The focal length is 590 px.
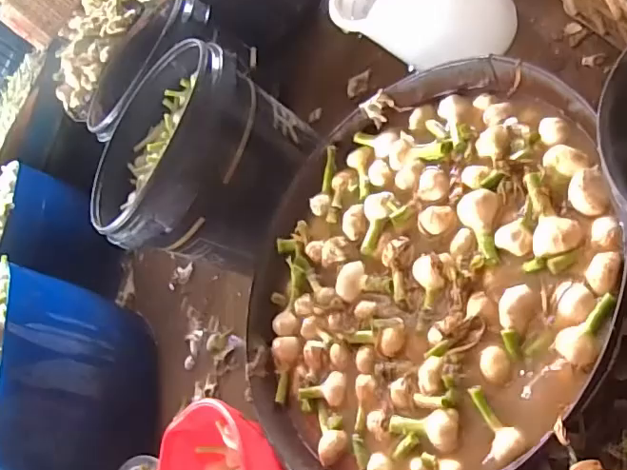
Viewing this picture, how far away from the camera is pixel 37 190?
6.148ft

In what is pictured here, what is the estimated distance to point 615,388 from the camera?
643 mm

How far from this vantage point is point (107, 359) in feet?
4.378

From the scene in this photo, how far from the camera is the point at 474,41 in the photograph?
0.940 m

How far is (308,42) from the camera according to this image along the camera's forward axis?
1.572m

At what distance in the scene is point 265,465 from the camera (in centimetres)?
74.9

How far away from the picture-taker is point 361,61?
1460mm
